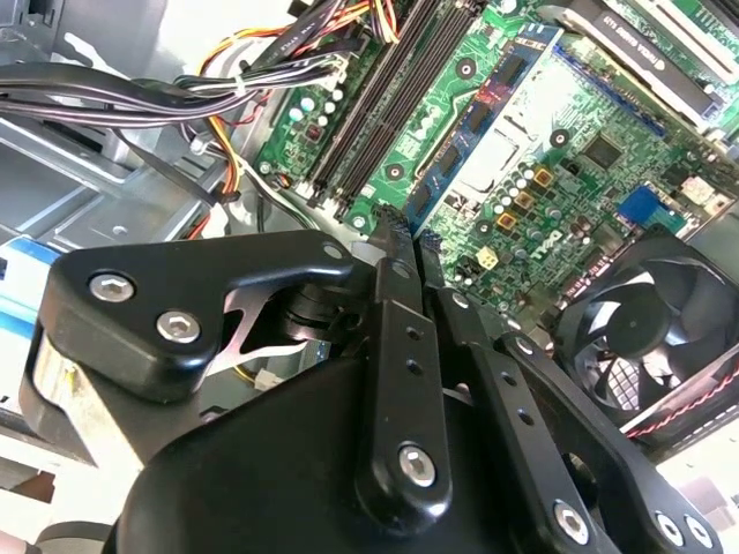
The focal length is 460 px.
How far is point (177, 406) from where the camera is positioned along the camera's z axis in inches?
2.81

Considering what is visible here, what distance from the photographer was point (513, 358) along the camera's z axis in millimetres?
111

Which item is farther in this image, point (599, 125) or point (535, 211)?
point (535, 211)

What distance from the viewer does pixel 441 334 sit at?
11.2 centimetres

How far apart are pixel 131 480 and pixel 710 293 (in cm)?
25.0

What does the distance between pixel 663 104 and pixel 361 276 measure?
0.590 feet

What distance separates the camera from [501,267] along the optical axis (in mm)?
338

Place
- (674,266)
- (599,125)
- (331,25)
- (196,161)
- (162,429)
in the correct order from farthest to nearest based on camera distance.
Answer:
(196,161) → (599,125) → (674,266) → (331,25) → (162,429)

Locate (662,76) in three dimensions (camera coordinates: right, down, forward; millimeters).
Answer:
(131, -88, 202)

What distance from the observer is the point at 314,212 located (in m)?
0.33

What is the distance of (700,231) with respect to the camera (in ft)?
0.89

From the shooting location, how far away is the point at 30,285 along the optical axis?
0.17 meters

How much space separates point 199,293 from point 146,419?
0.89 inches

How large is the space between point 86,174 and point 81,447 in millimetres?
167

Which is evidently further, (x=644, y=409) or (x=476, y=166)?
(x=476, y=166)

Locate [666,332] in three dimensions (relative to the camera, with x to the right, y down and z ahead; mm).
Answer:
(149, 29, 225)

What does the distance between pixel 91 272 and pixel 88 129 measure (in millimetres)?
277

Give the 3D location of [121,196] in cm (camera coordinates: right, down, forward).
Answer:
(-11.3, -3.6, 21.0)

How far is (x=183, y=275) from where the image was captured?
8.3 cm

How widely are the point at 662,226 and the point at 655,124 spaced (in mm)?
69

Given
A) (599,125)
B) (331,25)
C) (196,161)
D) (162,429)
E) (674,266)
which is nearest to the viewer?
(162,429)

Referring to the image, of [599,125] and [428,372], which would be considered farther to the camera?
[599,125]

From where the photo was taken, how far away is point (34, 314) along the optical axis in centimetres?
17.5
